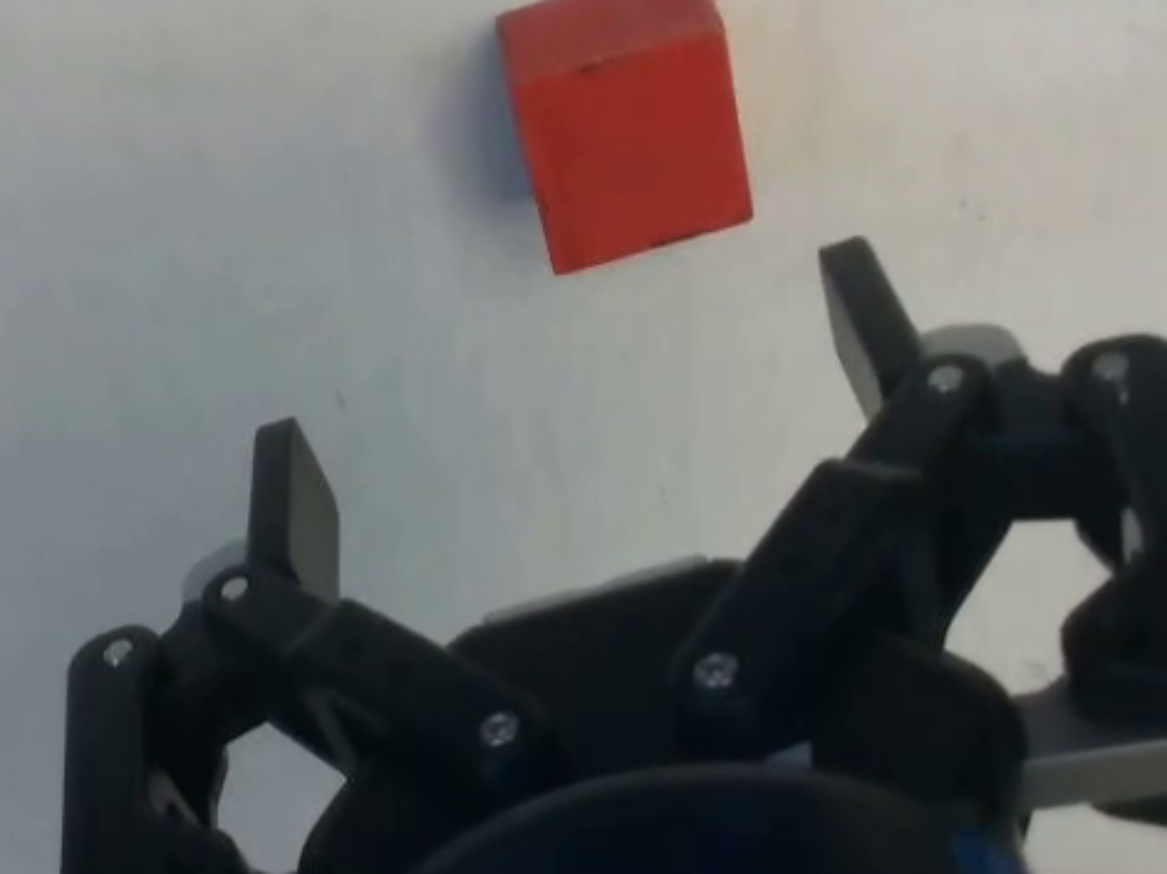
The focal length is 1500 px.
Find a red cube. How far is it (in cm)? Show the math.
Position in the image: (625, 112)
Opposite edges: (521, 144), (732, 87)
Span in the image = √((732 - 521)² + (144 - 87)²) = 219 px
True span ≈ 4.7 cm
Depth = focal length · true span / span in the image = 1500 · 4.7 / 219 = 32.2 cm
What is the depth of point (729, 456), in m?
0.46
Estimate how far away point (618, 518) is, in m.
0.47
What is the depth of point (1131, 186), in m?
0.41
